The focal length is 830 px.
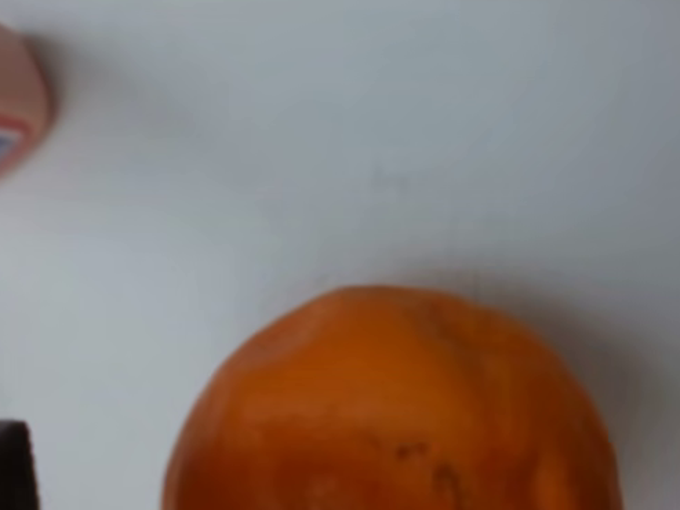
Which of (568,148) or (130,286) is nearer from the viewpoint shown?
(568,148)

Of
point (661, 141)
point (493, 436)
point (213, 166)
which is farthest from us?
point (213, 166)

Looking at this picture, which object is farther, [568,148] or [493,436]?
[568,148]

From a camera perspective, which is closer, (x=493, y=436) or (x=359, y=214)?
(x=493, y=436)

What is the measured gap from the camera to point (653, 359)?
0.151 m

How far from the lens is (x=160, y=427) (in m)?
0.174

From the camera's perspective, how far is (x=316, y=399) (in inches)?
4.48

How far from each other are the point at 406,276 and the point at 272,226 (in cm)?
2.9

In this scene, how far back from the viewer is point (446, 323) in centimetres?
11.8

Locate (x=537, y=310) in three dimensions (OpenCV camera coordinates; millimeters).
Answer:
(37, 10, 155)

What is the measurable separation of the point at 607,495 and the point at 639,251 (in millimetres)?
54

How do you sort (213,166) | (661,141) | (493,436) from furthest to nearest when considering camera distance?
(213,166) → (661,141) → (493,436)

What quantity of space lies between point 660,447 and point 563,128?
2.37 inches

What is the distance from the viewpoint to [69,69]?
0.579 ft

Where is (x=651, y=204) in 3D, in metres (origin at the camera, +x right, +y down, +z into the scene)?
(0.056, -0.009, 0.150)

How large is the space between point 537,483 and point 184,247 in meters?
0.092

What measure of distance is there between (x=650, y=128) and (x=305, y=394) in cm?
8.1

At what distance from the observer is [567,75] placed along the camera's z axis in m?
0.153

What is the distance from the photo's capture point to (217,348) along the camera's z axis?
17.1 centimetres

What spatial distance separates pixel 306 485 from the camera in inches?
4.38

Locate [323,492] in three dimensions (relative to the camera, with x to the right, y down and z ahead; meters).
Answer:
(-0.002, 0.031, 0.110)

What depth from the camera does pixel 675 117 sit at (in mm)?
149
